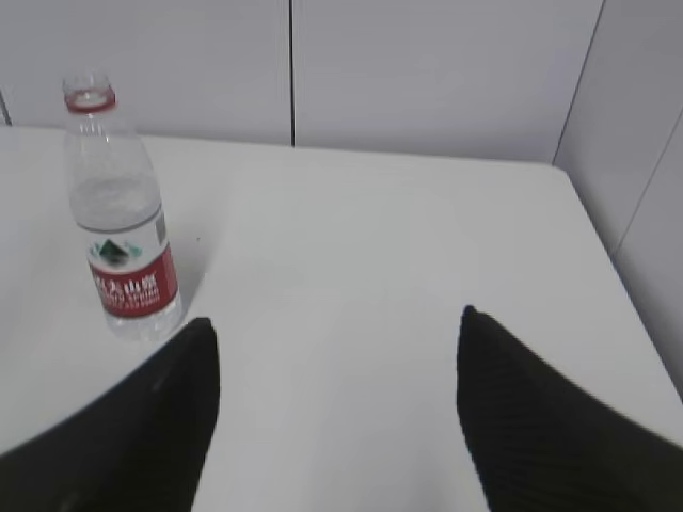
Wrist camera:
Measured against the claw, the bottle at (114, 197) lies left.
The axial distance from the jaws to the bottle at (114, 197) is 250 millimetres.
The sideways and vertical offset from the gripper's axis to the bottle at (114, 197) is 152 millimetres left and 54 millimetres down.
